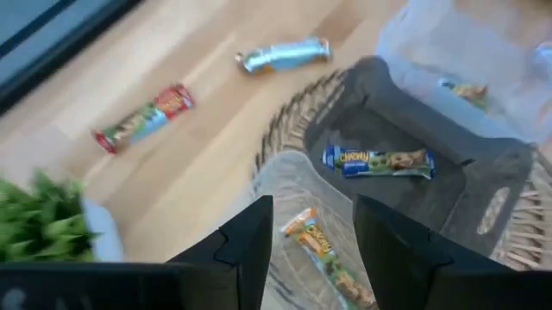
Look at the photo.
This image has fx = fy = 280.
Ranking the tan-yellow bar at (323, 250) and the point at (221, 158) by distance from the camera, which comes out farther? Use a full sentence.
Between the point at (221, 158) and the tan-yellow bar at (323, 250), the one that lies farther from the camera is the point at (221, 158).
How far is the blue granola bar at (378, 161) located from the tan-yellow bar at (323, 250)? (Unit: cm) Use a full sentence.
A string stretched from the blue granola bar at (378, 161) to the tan-yellow bar at (323, 250) would measure 11.9 centimetres.
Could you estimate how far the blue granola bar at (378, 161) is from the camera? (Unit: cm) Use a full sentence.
The range from the camera to the blue granola bar at (378, 161) is 32.3 centimetres.
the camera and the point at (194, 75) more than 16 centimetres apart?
yes
